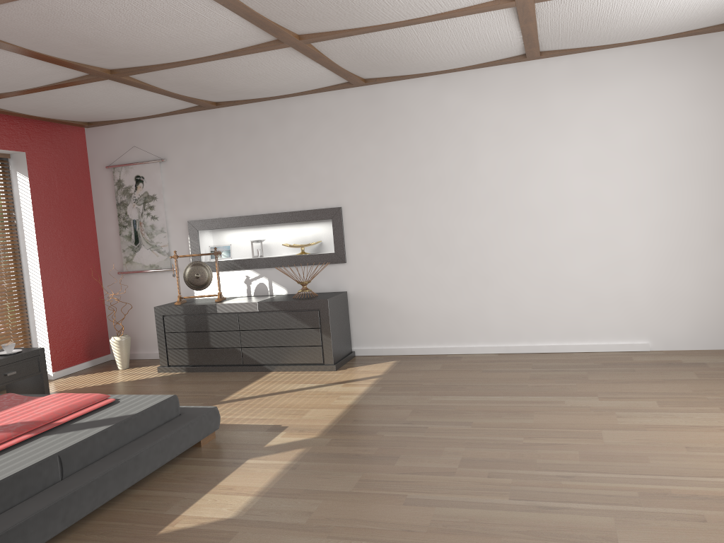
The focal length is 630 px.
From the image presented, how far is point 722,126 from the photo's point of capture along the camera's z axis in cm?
473

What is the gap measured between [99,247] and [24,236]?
829 mm

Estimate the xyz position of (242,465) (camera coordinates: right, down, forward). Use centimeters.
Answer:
(-63, 102, 328)

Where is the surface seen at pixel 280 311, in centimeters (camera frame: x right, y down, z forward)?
(-70, 34, 537)

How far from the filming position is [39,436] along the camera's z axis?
3038 mm

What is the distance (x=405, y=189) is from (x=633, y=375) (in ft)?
7.79

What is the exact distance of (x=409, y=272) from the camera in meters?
5.55

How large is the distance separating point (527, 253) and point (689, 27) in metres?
1.98

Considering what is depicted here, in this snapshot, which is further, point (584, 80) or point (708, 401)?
point (584, 80)

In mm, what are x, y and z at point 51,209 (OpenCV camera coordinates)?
(-2941, -585, 5933)

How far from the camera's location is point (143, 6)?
306cm

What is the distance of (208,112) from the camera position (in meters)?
5.98

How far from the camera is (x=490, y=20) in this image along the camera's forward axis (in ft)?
12.5

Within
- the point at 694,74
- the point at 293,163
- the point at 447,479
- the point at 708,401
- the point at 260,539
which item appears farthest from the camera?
the point at 293,163

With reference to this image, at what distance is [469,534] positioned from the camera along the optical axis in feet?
7.82

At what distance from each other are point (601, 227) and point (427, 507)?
127 inches

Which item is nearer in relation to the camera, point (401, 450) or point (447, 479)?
point (447, 479)

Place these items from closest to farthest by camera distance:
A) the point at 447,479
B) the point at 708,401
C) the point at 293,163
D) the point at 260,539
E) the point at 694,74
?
the point at 260,539 → the point at 447,479 → the point at 708,401 → the point at 694,74 → the point at 293,163

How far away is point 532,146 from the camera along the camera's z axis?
515 cm

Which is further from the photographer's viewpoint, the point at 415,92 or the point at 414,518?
the point at 415,92

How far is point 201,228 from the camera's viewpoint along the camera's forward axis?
20.1 ft

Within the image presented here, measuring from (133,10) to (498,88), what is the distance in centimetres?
308

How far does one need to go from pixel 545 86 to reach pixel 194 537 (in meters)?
4.21
